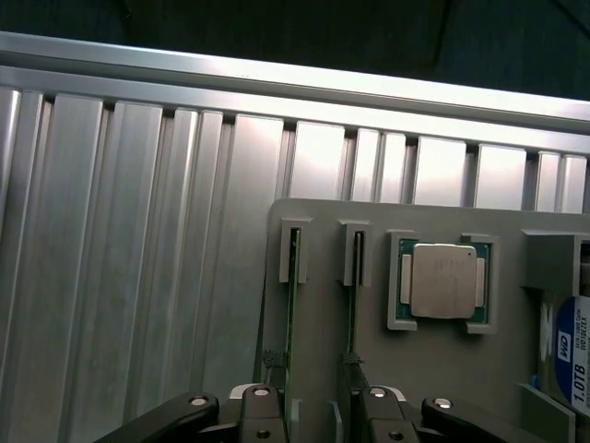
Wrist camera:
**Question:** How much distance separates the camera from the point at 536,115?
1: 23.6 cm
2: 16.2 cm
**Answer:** 1: 23.6 cm

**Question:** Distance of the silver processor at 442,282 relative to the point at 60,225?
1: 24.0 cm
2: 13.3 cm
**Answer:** 1: 24.0 cm

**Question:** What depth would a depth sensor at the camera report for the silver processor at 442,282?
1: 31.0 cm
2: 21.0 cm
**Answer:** 2: 21.0 cm

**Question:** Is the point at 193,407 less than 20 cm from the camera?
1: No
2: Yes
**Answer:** 2: Yes

